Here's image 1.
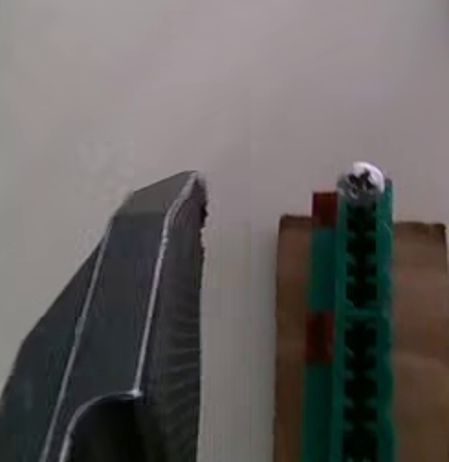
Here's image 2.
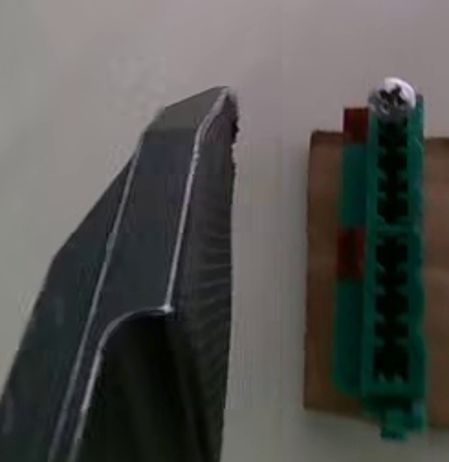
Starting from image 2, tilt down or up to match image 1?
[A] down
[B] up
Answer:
B
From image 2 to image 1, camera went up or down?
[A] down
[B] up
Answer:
B
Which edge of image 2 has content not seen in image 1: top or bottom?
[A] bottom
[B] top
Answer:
A
